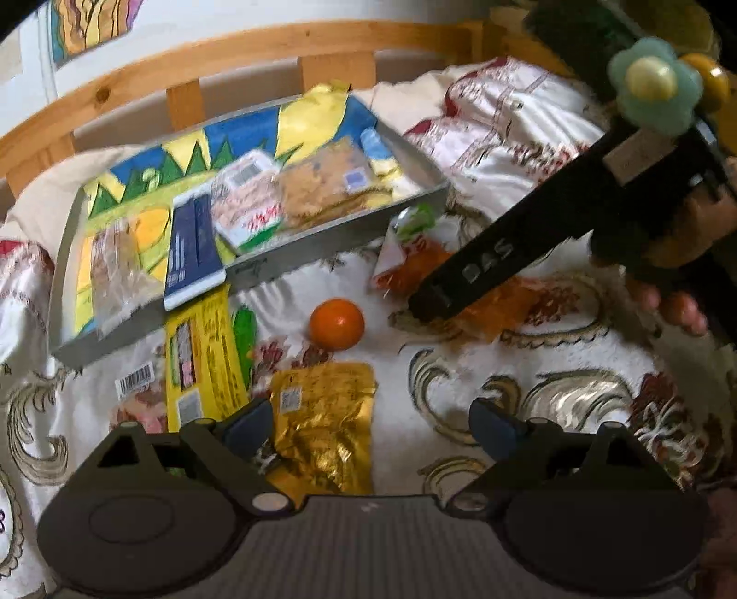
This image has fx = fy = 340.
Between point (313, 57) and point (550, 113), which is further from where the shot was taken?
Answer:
Point (313, 57) is the more distant one.
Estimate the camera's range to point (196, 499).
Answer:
I'd estimate 55 mm.
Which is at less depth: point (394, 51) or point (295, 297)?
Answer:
Should be point (295, 297).
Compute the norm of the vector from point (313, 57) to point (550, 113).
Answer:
Close to 325 mm.
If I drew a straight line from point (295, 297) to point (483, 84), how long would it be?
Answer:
I get 351 mm.
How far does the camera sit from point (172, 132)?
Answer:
That's 354 mm.
